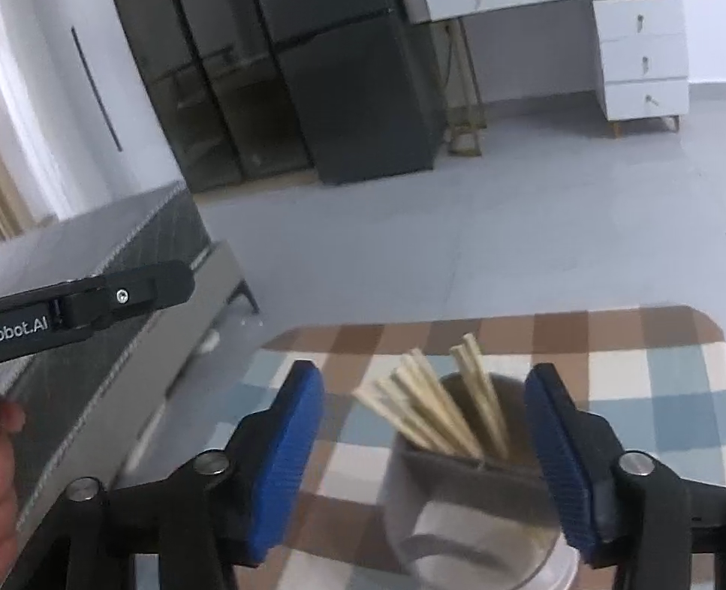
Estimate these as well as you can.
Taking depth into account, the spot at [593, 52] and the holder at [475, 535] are 1.8 metres apart.
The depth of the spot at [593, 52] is 1.4 metres.
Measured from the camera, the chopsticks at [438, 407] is 0.3 metres away.
